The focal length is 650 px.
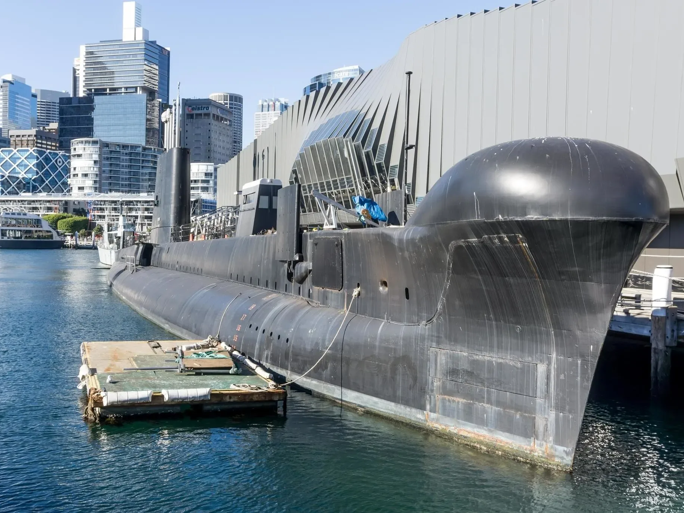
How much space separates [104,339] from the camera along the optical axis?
934 inches

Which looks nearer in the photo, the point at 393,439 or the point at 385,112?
the point at 393,439

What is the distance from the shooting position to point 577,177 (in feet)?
30.4

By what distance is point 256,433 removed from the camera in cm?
1236

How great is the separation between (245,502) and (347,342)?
4.57 meters

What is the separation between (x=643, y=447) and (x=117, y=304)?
1140 inches

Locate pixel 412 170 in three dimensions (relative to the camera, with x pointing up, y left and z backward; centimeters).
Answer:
(480, -394, -3629)

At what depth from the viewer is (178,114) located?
38.6m

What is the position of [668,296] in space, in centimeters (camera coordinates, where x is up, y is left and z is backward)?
(-94, -772, -1539)

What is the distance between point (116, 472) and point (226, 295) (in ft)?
35.3

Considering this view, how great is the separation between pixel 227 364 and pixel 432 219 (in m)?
6.79

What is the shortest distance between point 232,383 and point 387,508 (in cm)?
554

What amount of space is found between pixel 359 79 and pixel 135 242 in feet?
66.7

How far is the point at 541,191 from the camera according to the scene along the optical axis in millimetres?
9382

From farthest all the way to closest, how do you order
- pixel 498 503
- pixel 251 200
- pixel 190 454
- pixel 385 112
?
1. pixel 385 112
2. pixel 251 200
3. pixel 190 454
4. pixel 498 503

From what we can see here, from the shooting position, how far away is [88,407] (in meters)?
12.7

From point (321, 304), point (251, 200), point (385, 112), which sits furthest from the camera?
point (385, 112)

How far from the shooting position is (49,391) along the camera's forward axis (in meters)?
15.7

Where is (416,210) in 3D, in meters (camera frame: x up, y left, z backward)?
(0.88, -1.41, -12.32)

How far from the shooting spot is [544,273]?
9.93 m

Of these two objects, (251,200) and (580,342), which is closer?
(580,342)

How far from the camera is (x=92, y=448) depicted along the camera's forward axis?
1156 centimetres

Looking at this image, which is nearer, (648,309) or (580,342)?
(580,342)
